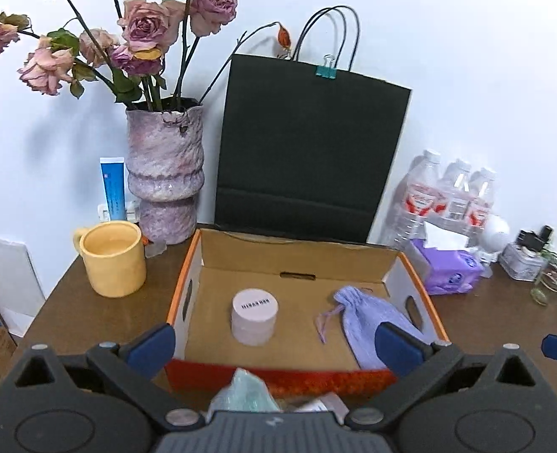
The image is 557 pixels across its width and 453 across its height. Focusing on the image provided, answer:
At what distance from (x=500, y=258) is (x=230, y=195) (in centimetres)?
68.2

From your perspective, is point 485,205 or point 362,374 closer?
point 362,374

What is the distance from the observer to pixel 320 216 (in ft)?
1.59

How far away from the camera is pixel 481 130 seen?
1.694ft

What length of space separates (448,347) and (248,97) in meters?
0.39

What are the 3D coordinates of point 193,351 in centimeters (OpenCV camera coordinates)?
(-10.4, 15.2, 35.5)

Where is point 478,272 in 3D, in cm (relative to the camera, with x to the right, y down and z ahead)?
(37.5, 7.8, 49.7)

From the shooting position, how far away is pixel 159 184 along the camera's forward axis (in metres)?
0.46

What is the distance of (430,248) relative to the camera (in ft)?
1.70

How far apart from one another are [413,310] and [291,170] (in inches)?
10.68

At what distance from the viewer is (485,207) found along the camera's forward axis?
0.54 m

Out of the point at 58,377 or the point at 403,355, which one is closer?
the point at 58,377

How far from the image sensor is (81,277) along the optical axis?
1.399ft

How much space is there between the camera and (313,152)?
0.44 metres

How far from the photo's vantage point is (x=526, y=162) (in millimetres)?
539

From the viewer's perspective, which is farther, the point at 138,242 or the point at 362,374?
the point at 138,242

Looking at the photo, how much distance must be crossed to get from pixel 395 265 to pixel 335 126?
0.24 meters

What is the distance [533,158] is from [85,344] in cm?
91.0

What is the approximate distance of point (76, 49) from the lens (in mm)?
331

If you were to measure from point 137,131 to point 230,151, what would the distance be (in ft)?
0.47

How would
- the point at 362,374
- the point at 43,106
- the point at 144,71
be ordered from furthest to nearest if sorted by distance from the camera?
the point at 43,106
the point at 144,71
the point at 362,374

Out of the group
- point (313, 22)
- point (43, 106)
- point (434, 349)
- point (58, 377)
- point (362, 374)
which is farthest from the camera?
point (43, 106)

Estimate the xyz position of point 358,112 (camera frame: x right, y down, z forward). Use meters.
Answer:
(0.111, -0.158, 0.406)
